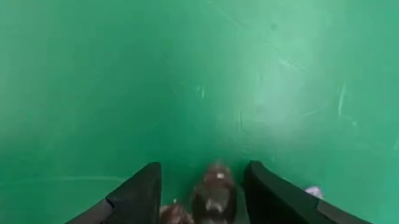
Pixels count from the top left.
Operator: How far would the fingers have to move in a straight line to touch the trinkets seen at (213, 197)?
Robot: 0.009m
